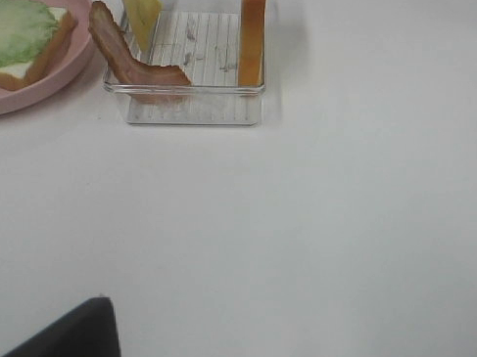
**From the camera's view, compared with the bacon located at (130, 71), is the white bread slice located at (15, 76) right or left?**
left

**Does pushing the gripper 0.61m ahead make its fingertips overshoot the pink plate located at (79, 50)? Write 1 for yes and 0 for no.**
1

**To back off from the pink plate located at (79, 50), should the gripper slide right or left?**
right

